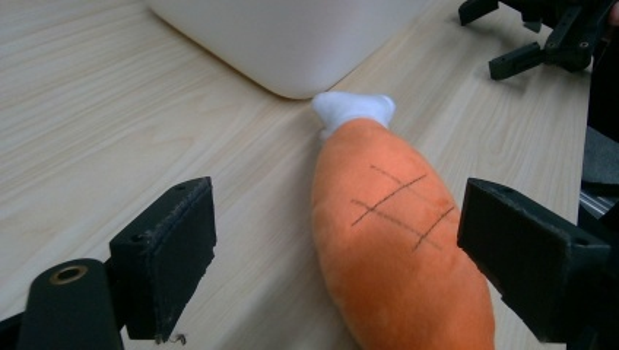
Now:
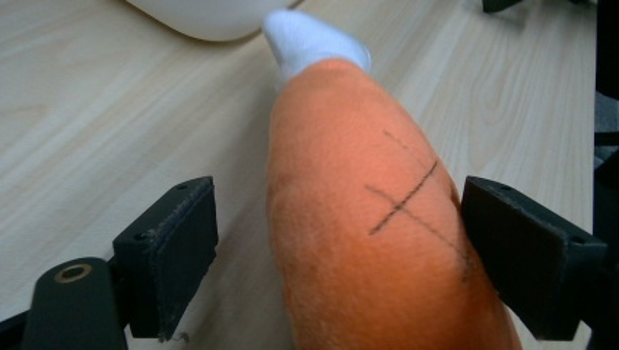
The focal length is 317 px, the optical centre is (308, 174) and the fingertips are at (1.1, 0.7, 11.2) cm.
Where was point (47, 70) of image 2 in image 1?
[193, 115]
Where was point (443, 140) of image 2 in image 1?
[455, 176]
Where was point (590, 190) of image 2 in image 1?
[575, 218]
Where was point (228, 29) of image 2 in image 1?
[302, 91]
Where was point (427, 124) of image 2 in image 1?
[444, 162]
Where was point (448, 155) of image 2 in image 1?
[460, 186]
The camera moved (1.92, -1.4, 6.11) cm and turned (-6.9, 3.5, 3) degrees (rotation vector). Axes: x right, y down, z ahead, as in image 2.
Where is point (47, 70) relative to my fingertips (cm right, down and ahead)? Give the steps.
Same point in image 1: (193, 115)
Lens distortion: small
Without the rotation = (193, 115) rotated by (6.9, -3.5, -3) degrees = (163, 79)
Shift in x = 163 - 47 = 116 px
Pixels from centre = 163 - 308 = -145 px
Depth = (focal length * move right - pixels from centre * move ahead) / shift = (317 * 1.92 - (-145) * 6.11) / 116 = (608.64 - (-885.95)) / 116 = 1494.59 / 116 = 12.9 cm
Right of the camera = (x - centre x) * depth / focal length = (47 - 308) * 12.9 / 317 = -10.6 cm
Down from the camera = (y - centre y) * depth / focal length = (70 - 174) * 12.9 / 317 = -4.2 cm
Offset = (right, down, depth) - fingertips = (-10.6, -4.2, 12.9) - (1.1, 0.7, 11.2) = (-11.7, -4.9, 1.7) cm
Between the fingers? no
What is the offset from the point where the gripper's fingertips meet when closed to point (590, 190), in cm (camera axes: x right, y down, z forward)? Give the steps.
Same point in image 1: (575, 218)
Lens distortion: small
Without the rotation = (575, 218) rotated by (6.9, -3.5, -3) degrees = (543, 166)
Shift in x = 543 - 590 = -47 px
Pixels from centre = 543 - 308 = 235 px
Depth = (focal length * move right - pixels from centre * move ahead) / shift = (317 * 1.92 - 235 * 6.11) / (-47) = (608.64 - 1435.85) / (-47) = -827.21 / (-47) = 17.6 cm
Right of the camera: about 15.9 cm
Down from the camera: about 0.9 cm
Offset = (right, down, depth) - fingertips = (15.9, 0.9, 17.6) - (1.1, 0.7, 11.2) = (14.8, 0.2, 6.4) cm
Between the fingers? no
